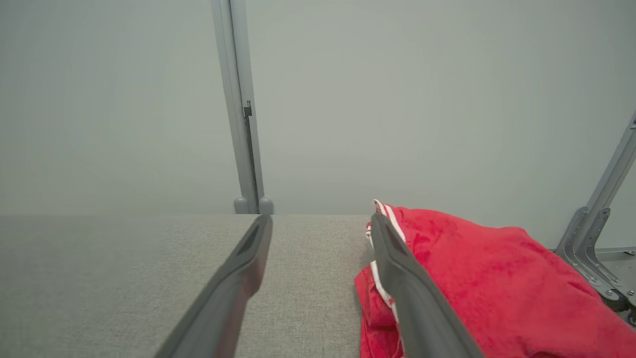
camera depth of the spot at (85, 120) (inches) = 24.3
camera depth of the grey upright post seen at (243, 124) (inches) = 25.1
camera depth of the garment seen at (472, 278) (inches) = 7.0
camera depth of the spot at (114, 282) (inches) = 9.7
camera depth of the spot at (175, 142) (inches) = 25.5
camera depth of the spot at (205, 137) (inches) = 25.4
